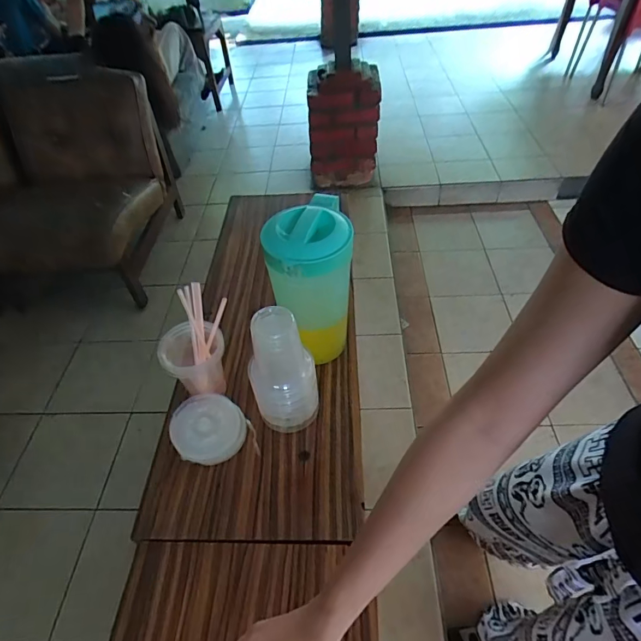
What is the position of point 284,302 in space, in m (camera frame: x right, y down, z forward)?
(-0.049, -0.025, 0.565)

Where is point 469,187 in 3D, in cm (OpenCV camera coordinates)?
(73.8, -65.9, 208.0)

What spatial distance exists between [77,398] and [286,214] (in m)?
1.211

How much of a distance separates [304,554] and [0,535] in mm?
1043

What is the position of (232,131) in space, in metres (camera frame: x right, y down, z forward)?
(-0.485, -1.041, 2.307)

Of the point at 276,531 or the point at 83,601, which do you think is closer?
the point at 276,531

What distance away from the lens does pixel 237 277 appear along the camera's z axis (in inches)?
32.37

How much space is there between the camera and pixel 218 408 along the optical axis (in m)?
0.604

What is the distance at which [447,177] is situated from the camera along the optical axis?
2.091 meters

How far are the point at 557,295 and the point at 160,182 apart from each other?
1.680 metres

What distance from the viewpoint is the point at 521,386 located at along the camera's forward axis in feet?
1.016

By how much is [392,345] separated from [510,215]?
42.81 inches

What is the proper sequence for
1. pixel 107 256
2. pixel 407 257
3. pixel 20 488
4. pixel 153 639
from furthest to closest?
1. pixel 407 257
2. pixel 107 256
3. pixel 20 488
4. pixel 153 639

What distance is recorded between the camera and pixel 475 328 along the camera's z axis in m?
1.592

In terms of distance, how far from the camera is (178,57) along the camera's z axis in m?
2.086

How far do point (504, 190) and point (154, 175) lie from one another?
5.352 ft

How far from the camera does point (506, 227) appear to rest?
1990 millimetres

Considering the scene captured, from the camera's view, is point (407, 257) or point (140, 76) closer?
point (140, 76)

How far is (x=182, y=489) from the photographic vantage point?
0.566m

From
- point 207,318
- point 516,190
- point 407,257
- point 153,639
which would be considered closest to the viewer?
point 153,639

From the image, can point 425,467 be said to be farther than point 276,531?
No

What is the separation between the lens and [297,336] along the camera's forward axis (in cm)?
50.9

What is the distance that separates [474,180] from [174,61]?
158.5cm
